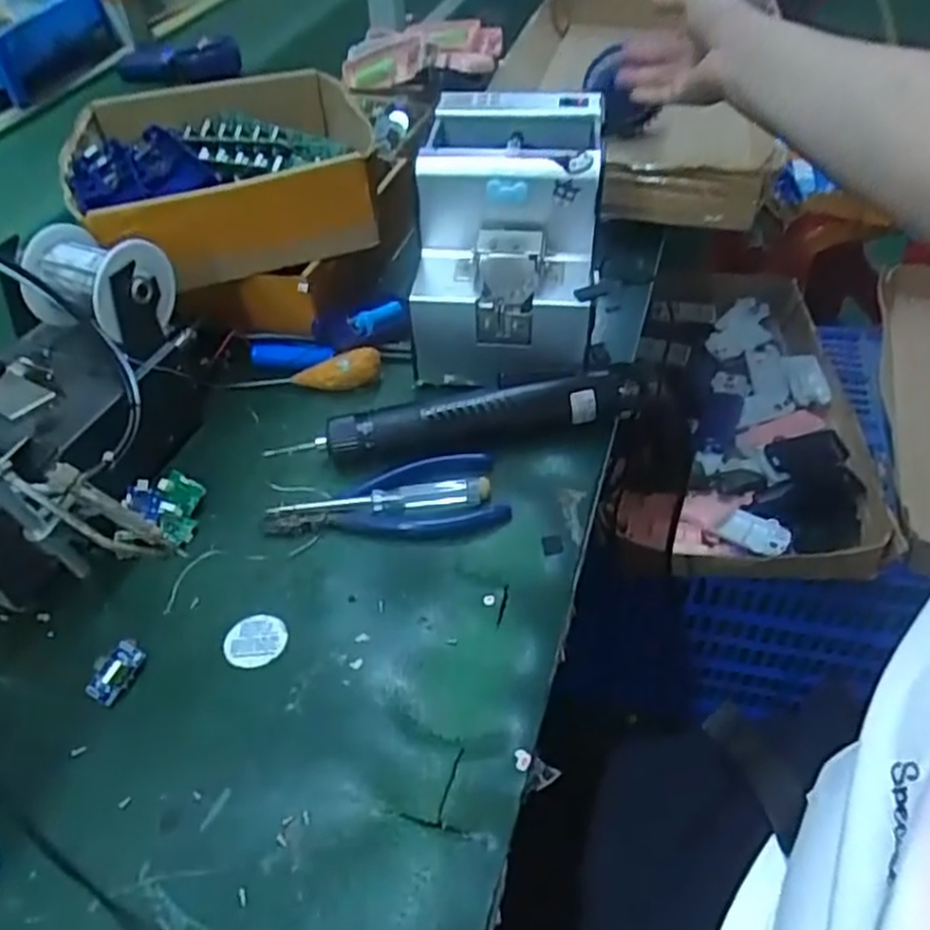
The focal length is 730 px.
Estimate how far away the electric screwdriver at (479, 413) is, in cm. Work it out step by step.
Opposite edges: (262, 454), (645, 386)
Physical size across the line of sight ≈ 26.5 cm
Size in the image = √((645 − 262)² + (454 − 386)²) = 389 px
Distance = focal length × physical size ÷ size in the image = 730 × 26.5 ÷ 389 = 49.7 cm
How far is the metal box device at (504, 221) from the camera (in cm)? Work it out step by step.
Opposite edges: (513, 91), (497, 384)
Physical size across the line of sight ≈ 21.8 cm
Size in the image = √((513 − 497)² + (384 − 91)²) = 293 px
Distance = focal length × physical size ÷ size in the image = 730 × 21.8 ÷ 293 = 54.3 cm
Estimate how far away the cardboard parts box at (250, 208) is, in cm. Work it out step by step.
Opposite edges: (63, 194), (375, 150)
Physical size across the line of sight ≈ 25.3 cm
Size in the image = √((375 − 63)² + (194 − 150)²) = 315 px
Distance = focal length × physical size ÷ size in the image = 730 × 25.3 ÷ 315 = 58.6 cm
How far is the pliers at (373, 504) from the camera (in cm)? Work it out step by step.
Opposite edges: (265, 522), (490, 489)
Physical size across the line of sight ≈ 14.6 cm
Size in the image = √((490 − 265)² + (522 − 489)²) = 227 px
Distance = focal length × physical size ÷ size in the image = 730 × 14.6 ÷ 227 = 47.0 cm
